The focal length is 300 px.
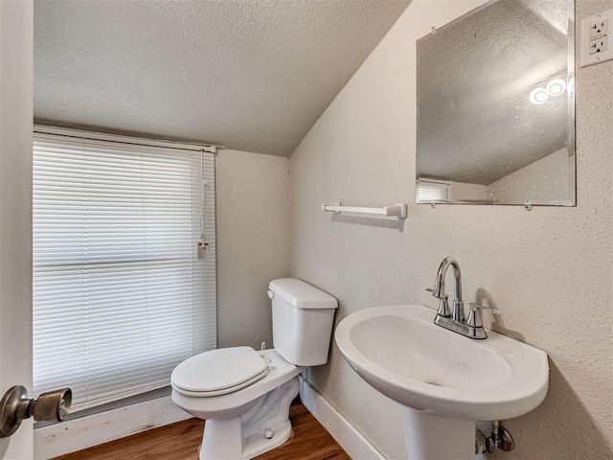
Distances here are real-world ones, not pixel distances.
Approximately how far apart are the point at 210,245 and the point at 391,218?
1168mm

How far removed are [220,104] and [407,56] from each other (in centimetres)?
93

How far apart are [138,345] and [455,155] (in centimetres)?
187

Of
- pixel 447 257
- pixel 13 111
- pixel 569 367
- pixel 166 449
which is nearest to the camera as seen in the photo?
pixel 13 111

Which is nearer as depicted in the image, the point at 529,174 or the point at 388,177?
the point at 529,174

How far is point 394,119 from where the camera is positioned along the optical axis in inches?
47.9

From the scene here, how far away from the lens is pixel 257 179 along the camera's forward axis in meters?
2.04

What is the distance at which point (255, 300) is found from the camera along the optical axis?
2.05 m

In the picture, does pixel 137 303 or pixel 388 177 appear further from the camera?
pixel 137 303

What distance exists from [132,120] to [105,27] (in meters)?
0.53

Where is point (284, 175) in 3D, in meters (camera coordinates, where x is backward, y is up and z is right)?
(-2.14, 0.39, -0.16)

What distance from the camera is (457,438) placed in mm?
776

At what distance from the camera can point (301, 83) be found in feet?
4.79

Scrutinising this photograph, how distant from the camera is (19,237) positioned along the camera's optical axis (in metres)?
0.46

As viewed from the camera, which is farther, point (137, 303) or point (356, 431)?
point (137, 303)

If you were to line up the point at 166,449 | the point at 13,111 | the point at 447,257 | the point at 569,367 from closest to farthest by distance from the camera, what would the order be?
the point at 13,111, the point at 569,367, the point at 447,257, the point at 166,449

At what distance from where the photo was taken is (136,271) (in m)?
1.70

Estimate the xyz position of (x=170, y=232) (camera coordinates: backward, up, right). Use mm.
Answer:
(-1776, -14, -819)

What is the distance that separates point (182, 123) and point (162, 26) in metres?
0.57

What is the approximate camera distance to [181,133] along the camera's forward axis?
5.72 ft

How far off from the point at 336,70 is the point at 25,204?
1303mm

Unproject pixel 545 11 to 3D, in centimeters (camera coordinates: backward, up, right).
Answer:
(-78, 58, 63)

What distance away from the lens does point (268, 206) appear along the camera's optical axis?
6.85 feet
